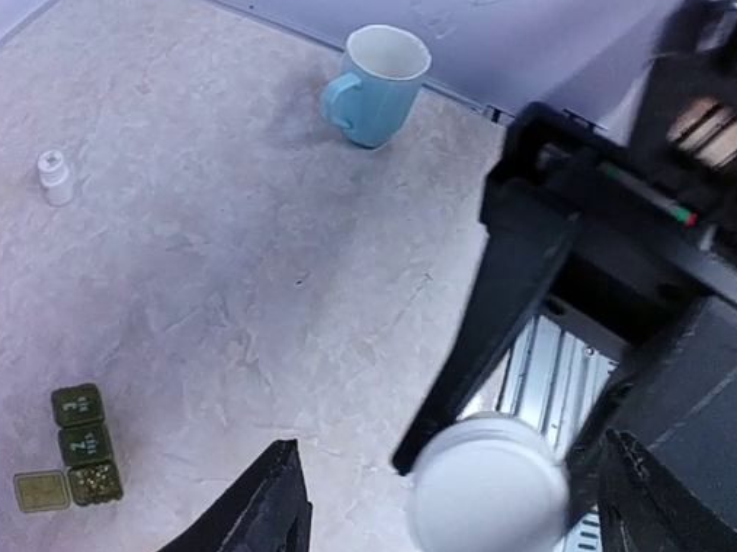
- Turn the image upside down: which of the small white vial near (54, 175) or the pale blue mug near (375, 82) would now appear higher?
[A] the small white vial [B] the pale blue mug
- [A] the small white vial
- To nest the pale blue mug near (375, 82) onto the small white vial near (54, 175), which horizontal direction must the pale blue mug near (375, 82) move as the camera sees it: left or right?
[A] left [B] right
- [A] left
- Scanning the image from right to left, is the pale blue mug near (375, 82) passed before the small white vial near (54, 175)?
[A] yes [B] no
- [A] yes
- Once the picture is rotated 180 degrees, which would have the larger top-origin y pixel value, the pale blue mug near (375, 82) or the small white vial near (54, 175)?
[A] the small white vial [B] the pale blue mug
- [B] the pale blue mug
